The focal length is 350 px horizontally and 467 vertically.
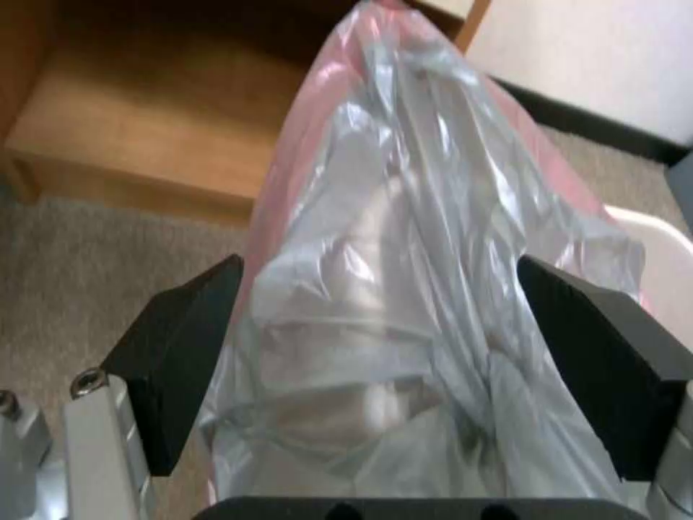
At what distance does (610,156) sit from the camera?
828 mm

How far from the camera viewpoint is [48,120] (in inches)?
13.98

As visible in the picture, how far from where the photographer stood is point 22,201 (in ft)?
1.23

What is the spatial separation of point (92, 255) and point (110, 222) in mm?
34

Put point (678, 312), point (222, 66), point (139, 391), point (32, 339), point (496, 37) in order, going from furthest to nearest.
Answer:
1. point (496, 37)
2. point (222, 66)
3. point (32, 339)
4. point (678, 312)
5. point (139, 391)

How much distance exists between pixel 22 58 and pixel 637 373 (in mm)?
492

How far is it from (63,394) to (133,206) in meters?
0.16

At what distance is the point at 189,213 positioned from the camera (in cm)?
42.1

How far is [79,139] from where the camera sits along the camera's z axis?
14.15 inches

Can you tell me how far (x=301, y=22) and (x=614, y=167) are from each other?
75.6 centimetres

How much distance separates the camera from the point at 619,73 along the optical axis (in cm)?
69.6

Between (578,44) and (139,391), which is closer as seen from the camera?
(139,391)

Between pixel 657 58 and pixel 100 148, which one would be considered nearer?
pixel 100 148

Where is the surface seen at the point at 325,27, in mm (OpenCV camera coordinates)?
(-36, -273, 559)

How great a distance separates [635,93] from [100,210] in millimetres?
972

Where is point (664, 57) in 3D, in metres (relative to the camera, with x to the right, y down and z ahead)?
(0.612, -0.288, 0.677)

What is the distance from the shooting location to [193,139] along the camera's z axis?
402mm

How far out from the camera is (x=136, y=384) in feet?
0.24

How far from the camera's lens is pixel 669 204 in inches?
33.22

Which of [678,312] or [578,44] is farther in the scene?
[578,44]

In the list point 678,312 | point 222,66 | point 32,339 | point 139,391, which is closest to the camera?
point 139,391

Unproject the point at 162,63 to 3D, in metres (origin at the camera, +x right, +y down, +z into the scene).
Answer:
(-0.227, -0.177, 0.428)

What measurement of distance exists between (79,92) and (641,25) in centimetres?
87.4
